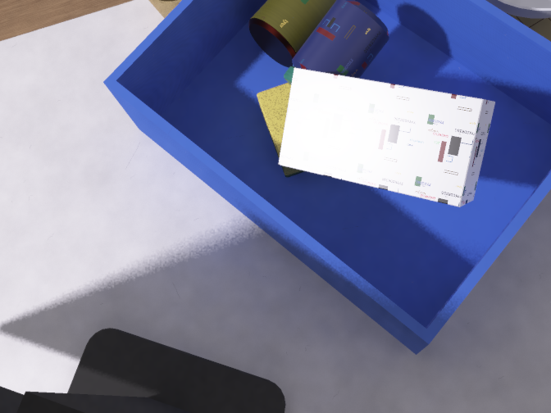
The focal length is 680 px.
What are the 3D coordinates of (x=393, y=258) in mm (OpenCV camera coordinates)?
(124, 55, 715)

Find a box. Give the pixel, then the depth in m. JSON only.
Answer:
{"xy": [386, 135], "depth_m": 0.580}

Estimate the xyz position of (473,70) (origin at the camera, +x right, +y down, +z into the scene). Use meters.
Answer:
(0.224, -0.153, 0.762)

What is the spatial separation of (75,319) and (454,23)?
51.4 cm

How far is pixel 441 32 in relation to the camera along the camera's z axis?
29.30 inches

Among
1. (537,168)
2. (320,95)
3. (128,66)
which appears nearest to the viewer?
(320,95)

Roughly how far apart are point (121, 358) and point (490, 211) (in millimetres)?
418

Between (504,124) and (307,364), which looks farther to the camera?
(504,124)

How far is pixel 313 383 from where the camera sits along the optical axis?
0.69 meters

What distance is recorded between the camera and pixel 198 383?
693mm

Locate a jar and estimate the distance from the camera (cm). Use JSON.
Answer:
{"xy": [342, 42], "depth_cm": 66.4}

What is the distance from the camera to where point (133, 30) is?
832 mm

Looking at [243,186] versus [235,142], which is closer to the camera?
[243,186]

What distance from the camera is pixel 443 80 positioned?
0.77m

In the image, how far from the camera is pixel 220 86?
794mm

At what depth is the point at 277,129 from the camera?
727 mm

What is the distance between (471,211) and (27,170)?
1.655 feet

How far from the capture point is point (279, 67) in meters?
0.79

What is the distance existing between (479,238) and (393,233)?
89 mm
